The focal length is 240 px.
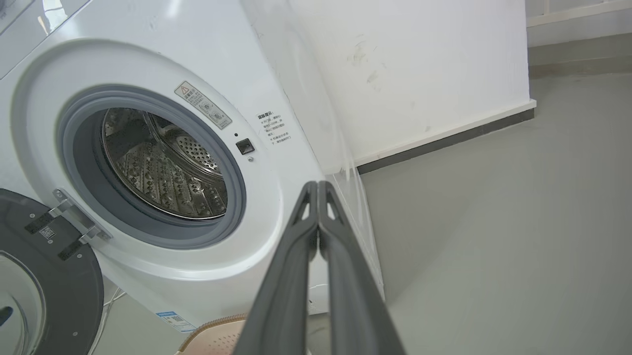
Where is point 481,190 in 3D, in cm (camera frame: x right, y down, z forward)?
(50.5, 5.0, 73.1)

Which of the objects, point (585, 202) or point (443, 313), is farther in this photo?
point (585, 202)

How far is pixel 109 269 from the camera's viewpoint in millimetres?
557

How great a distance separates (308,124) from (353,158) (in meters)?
0.67

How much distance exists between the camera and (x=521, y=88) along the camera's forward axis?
849mm

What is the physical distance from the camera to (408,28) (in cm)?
78.5

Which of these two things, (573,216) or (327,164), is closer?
(327,164)

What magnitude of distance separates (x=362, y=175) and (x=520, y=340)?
2.438 ft

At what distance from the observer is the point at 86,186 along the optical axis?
1.488 ft

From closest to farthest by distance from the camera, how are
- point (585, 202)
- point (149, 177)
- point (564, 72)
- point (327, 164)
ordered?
point (327, 164) → point (585, 202) → point (149, 177) → point (564, 72)

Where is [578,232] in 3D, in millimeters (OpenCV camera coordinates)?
(587, 132, 513)

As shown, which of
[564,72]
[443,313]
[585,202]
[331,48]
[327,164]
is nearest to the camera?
[327,164]

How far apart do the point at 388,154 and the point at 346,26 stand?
1.625 feet

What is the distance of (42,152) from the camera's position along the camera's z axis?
1.374 ft

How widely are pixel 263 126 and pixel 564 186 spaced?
0.79 metres

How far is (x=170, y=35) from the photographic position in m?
0.29

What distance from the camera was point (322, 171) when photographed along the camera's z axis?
0.38m

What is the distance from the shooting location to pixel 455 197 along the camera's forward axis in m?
0.75

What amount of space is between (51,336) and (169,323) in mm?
303

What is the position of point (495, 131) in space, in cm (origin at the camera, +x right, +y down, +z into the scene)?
(69.7, -16.3, 92.6)

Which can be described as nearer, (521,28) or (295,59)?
(295,59)

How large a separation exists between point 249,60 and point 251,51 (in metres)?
0.01

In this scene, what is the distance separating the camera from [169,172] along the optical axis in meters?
0.80
